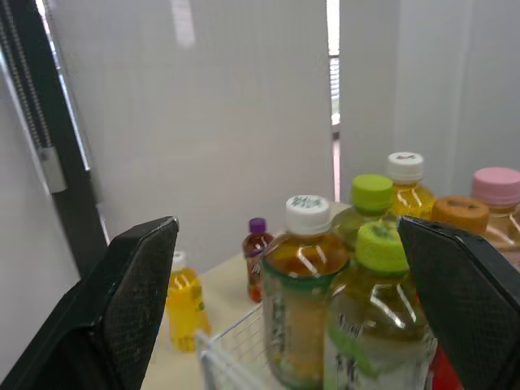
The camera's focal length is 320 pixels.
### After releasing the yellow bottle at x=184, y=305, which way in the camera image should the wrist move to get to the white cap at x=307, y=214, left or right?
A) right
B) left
A)

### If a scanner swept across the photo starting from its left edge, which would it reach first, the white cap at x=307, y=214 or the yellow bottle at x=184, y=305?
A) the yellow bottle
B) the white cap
A)

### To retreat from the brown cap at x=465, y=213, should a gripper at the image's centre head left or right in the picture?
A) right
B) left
B)

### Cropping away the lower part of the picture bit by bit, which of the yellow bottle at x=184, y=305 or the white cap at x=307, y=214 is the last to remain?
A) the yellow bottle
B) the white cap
B)

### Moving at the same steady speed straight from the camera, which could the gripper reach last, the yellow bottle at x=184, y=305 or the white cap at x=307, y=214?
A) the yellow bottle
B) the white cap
A)

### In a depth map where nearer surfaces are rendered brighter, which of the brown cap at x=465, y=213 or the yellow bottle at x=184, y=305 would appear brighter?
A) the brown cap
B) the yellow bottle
A)

